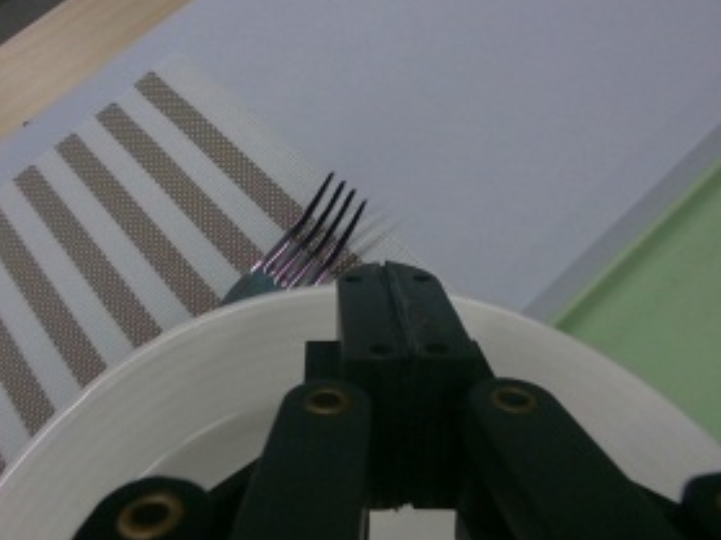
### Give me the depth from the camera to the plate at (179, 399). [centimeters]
16.4

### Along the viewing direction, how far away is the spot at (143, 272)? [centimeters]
21.0

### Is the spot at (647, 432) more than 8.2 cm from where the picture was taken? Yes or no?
Yes

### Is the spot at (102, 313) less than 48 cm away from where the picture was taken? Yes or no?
Yes

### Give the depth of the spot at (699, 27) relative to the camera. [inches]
9.8

